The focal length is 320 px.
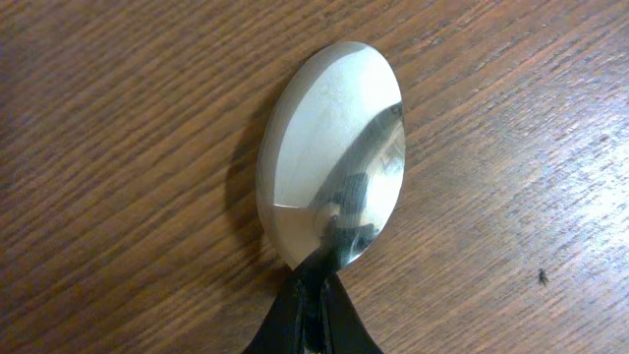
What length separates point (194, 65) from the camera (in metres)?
0.096

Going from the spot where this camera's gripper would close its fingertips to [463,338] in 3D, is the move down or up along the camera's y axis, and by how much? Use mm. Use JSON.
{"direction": "down", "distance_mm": 18}

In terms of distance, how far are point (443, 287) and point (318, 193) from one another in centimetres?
5.1

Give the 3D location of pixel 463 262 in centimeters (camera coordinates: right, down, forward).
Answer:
(4.7, 2.7, 10.0)

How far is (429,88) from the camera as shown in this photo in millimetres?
97

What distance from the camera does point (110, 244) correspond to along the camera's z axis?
0.322ft

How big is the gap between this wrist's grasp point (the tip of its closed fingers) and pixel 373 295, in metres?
0.020

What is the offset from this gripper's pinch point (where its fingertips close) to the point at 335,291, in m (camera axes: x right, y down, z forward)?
(0.006, -0.006, -0.016)

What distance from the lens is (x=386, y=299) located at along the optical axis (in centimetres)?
10.0

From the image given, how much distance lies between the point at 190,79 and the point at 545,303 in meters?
0.132

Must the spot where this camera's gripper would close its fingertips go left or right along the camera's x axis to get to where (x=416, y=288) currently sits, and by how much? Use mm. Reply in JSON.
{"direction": "right", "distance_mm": 33}

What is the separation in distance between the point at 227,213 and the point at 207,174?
1.3cm

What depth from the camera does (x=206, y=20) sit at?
0.095 m

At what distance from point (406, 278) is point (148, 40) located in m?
0.108

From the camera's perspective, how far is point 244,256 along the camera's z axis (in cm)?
9.9

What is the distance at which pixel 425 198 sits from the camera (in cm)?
9.9

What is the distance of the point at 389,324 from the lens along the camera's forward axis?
10.1cm

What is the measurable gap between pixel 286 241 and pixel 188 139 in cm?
4.3

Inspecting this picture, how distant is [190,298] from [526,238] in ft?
0.353

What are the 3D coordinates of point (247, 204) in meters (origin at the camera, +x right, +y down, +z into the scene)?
(-0.021, 0.008, 0.098)

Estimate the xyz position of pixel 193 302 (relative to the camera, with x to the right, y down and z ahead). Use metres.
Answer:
(-0.038, 0.039, 0.100)

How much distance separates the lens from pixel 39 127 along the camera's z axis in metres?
0.096
